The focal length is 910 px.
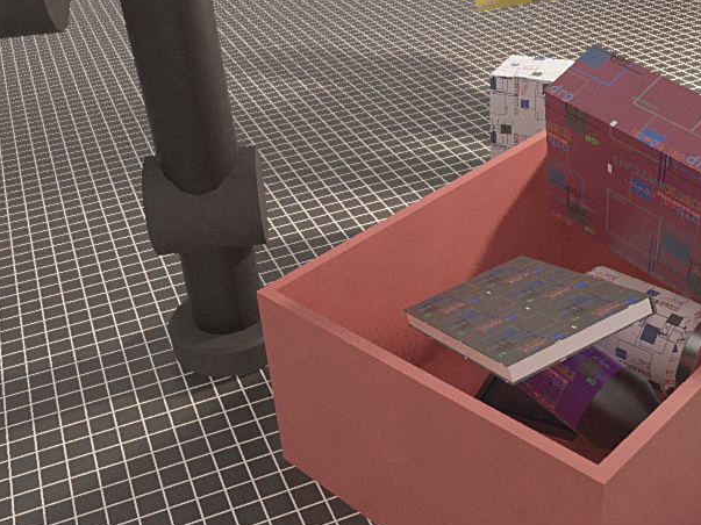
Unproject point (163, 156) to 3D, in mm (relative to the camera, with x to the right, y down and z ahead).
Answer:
(-161, -91, 779)

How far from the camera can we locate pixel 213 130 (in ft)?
2.501

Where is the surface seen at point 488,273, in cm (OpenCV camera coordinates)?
(11.7, 0.9, 76.7)

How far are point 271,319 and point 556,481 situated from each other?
0.256 metres

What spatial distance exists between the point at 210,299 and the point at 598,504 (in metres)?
0.452

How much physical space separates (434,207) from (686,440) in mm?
306

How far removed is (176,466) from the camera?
777 mm

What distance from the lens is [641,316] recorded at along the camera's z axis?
0.625 metres

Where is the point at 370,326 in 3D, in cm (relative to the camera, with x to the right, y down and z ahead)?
(1.7, 5.5, 78.2)

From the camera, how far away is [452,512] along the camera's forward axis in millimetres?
616

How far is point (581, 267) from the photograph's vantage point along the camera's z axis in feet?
3.164

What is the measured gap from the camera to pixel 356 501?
71.1 centimetres

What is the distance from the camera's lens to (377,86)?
150.2 cm

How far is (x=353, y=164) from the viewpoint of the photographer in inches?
49.39

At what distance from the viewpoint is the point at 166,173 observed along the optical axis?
31.12 inches
